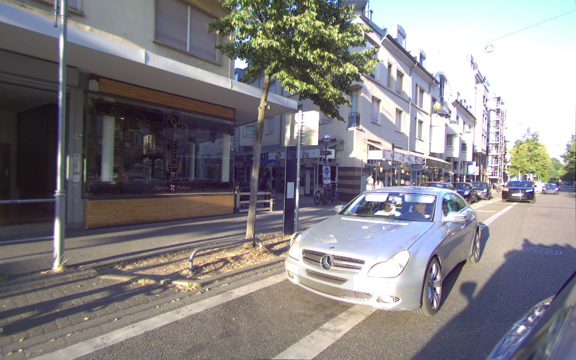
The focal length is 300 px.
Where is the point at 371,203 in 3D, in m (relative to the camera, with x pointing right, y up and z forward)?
(1.69, -0.51, 5.75)

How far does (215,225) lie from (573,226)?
11.1m

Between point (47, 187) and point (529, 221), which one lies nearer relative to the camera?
point (47, 187)

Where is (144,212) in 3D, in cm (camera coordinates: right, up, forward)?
(-386, -95, 823)

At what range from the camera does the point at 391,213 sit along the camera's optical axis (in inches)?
214

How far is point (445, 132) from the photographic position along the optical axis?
32.0 meters

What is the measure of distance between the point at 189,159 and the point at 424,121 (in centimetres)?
2159

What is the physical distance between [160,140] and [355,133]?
11741 mm

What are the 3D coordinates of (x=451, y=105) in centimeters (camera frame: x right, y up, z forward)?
(1874, 769, 3336)

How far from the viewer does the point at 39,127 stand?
9.17 m

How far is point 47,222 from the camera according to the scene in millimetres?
6883

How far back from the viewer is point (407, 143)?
23407 millimetres

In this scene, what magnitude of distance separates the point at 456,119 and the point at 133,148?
107 ft

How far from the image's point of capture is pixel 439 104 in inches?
1105

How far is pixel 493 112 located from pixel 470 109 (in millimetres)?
20882

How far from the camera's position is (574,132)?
59696 mm

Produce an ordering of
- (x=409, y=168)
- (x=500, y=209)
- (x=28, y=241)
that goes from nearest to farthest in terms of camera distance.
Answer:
(x=28, y=241), (x=500, y=209), (x=409, y=168)

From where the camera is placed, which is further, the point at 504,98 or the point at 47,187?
the point at 504,98

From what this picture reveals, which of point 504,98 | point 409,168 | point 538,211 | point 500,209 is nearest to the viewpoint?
point 538,211

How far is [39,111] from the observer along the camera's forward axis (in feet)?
30.0

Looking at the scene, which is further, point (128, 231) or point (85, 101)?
point (85, 101)

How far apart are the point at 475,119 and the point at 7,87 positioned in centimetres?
5117

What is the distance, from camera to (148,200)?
8.31 metres
